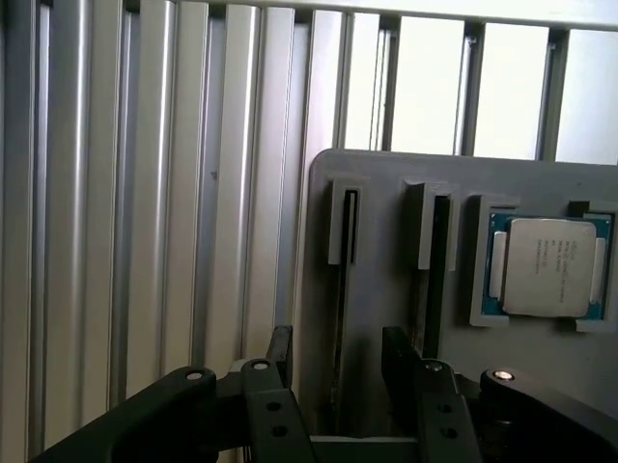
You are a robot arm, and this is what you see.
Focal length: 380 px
A straight line from the processor chip located at 545,265 to the grey holder located at 386,193 would be 2.9 in long.
A string stretched from the point at 607,285 to the point at 370,132 would measure 4.9 in.
The distance from the point at 408,195 to the point at 244,163 is 3.1 in.
Looking through the camera, the grey holder located at 386,193 is about 6.9 in away.
Measured from the camera, the processor chip located at 545,265 is 6.3 in away.
